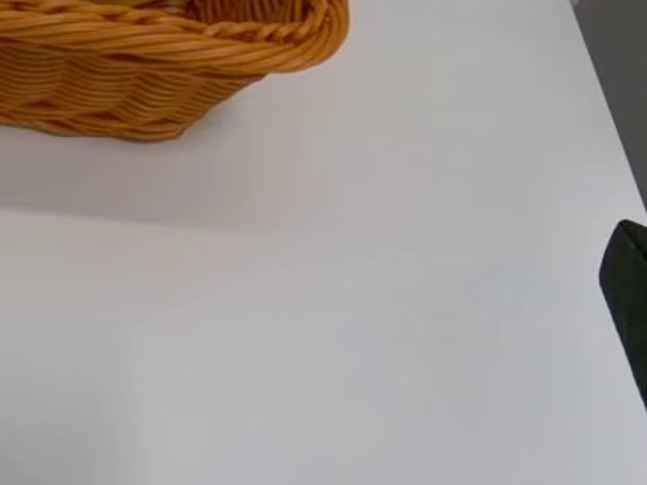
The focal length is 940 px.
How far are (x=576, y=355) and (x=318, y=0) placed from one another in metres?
0.18

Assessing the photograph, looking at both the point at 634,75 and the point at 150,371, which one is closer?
the point at 150,371

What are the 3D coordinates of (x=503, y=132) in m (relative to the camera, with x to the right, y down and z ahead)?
(0.082, -0.052, 0.469)

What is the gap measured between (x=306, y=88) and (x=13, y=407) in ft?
0.69

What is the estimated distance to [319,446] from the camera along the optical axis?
0.33m

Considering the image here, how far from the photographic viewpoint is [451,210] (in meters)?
0.43

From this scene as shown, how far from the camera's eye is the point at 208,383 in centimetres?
33.2

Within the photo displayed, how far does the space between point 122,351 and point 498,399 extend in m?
0.15

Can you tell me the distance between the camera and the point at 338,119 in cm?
43.3

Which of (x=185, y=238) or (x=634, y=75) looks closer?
(x=185, y=238)

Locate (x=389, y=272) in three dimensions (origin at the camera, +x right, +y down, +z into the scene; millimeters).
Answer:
(25, 13, 393)

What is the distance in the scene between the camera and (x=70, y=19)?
28.5cm

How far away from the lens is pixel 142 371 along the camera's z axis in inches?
12.75

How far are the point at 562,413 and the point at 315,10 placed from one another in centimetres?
18.3

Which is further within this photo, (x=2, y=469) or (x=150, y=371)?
(x=150, y=371)

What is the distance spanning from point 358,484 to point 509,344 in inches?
3.81

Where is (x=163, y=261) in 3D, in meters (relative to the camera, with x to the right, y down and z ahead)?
(-0.062, 0.007, 0.354)

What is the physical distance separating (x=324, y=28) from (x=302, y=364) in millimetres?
121

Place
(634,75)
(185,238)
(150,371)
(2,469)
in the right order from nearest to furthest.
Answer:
(2,469) → (150,371) → (185,238) → (634,75)

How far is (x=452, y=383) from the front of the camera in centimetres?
37.2

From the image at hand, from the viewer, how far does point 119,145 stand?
378 millimetres

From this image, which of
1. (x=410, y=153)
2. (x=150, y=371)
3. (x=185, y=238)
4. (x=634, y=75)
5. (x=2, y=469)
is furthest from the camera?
(x=634, y=75)

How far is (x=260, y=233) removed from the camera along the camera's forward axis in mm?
380
